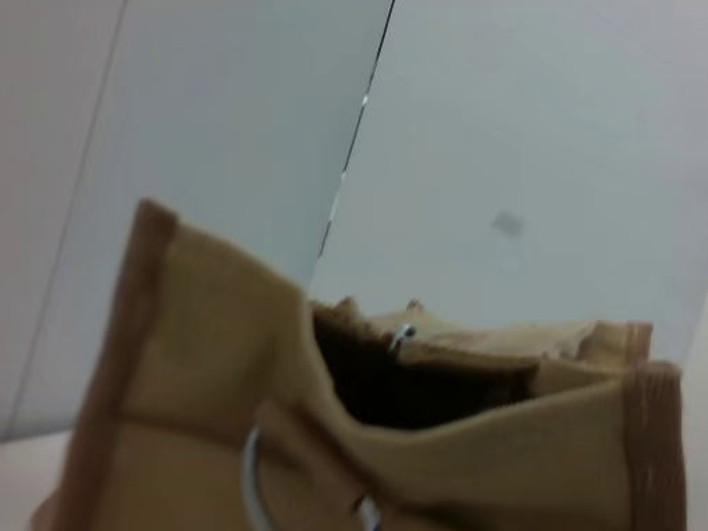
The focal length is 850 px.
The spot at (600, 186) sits 902 mm from the camera.
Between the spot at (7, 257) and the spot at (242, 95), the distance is 284 mm.
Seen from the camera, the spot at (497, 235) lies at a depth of 937 mm.
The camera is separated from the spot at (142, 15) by 598 mm.
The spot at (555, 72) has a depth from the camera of 916 mm.
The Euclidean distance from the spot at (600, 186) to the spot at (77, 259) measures 547 mm.
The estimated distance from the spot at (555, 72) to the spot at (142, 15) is 484 mm.
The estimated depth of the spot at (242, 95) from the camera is 757 mm.
